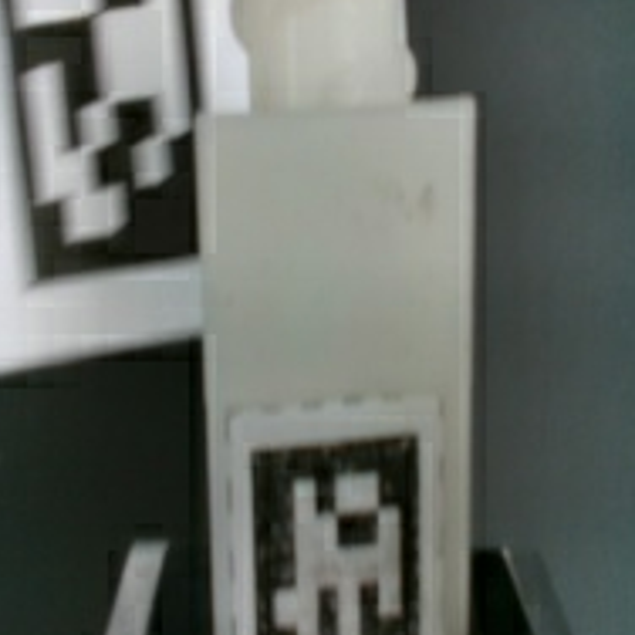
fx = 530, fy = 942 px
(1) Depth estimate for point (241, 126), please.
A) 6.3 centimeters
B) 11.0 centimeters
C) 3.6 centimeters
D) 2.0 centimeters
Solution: A) 6.3 centimeters
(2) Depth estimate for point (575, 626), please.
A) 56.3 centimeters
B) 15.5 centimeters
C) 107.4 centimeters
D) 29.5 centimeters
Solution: B) 15.5 centimeters
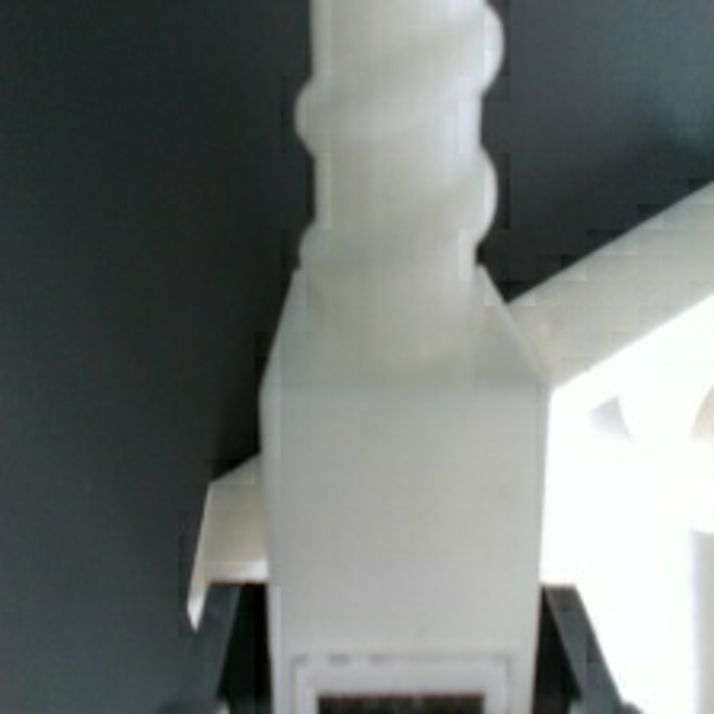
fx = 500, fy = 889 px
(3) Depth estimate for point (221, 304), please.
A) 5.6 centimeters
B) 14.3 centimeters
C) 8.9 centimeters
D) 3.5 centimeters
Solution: B) 14.3 centimeters
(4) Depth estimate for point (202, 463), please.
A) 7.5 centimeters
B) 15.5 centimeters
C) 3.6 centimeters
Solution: B) 15.5 centimeters
